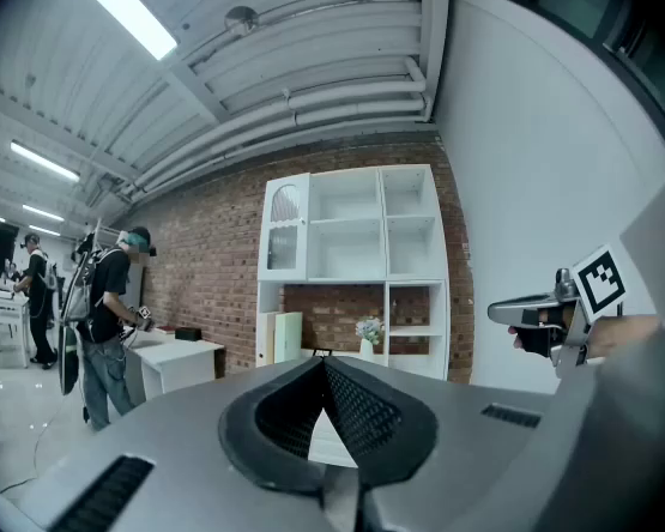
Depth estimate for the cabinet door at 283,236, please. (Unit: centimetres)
100 cm.
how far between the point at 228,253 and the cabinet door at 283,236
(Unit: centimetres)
77 cm.
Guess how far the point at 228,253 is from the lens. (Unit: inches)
57 in.
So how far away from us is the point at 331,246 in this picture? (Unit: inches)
47 in.
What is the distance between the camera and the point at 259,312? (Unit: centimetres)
96 cm.
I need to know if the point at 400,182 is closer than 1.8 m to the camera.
Yes.
